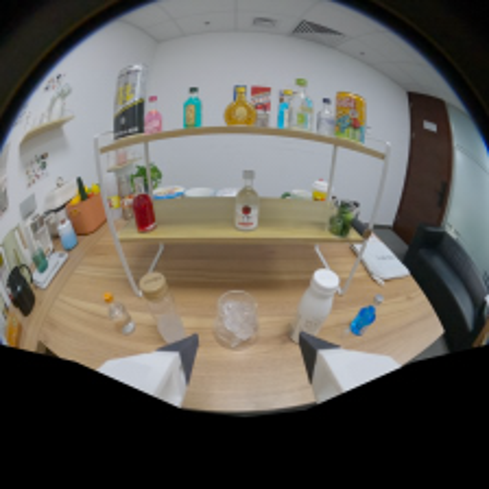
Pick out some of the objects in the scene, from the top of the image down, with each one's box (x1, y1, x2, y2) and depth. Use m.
clear liquor bottle: [290, 79, 314, 131], 0.215 m
yellow liquor bottle: [225, 87, 255, 127], 0.303 m
teal bottle: [183, 87, 201, 129], 0.286 m
small blue bottle: [277, 90, 293, 129], 0.300 m
white bottle: [317, 98, 336, 135], 0.300 m
wooden two-tier shelf: [94, 127, 391, 295], 0.360 m
clear liquor bottle: [236, 170, 260, 231], 0.293 m
red liquid bottle: [133, 177, 157, 231], 0.285 m
white bottle: [290, 269, 338, 343], 0.243 m
white bottle: [140, 273, 186, 343], 0.226 m
glass of ice: [214, 290, 258, 349], 0.316 m
small bottle with orange cap: [103, 293, 135, 334], 0.274 m
small blue bottle: [349, 295, 384, 336], 0.287 m

